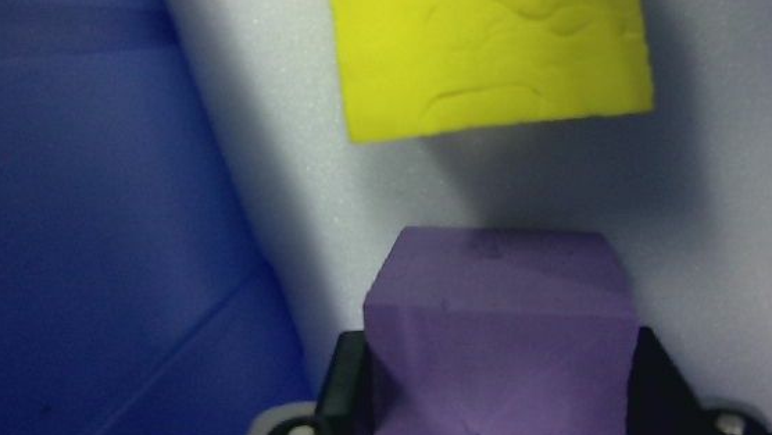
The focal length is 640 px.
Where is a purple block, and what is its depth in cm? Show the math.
Location: (503, 332)
Edges: (371, 346), (635, 346)
Span in the image = 635 - 371 = 264 px
Real span ≈ 5.6 cm
Depth = focal length · real span / span in the image = 640 · 5.6 / 264 = 13.6 cm
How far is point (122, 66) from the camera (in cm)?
16.8
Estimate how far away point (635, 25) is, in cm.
12.3
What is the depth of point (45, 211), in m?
0.132
